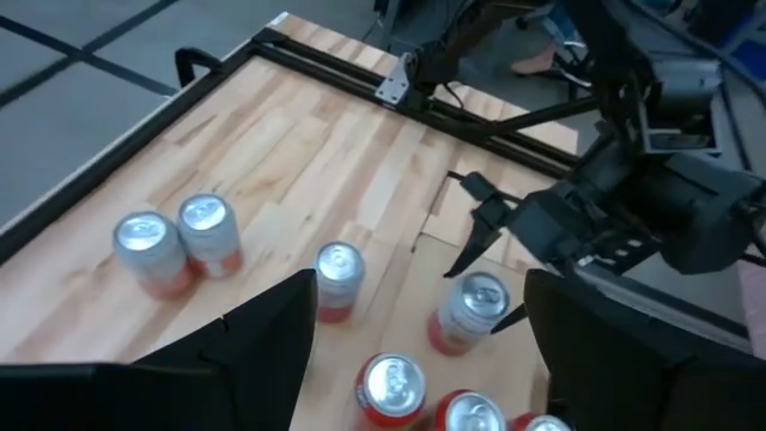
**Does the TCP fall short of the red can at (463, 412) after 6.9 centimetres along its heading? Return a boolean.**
True

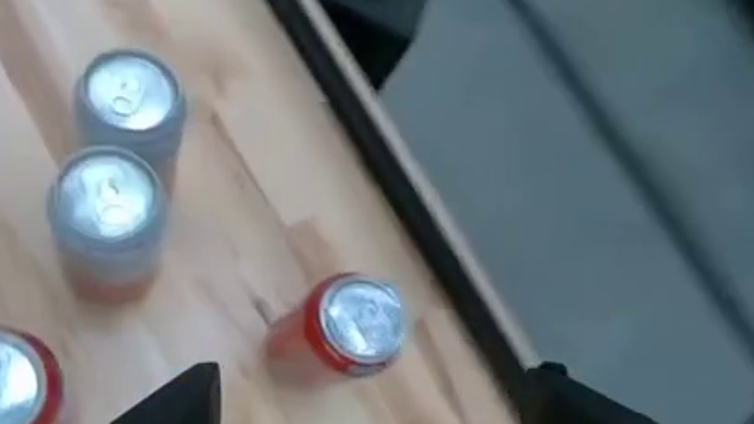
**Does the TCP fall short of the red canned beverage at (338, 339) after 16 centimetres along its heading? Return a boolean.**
True

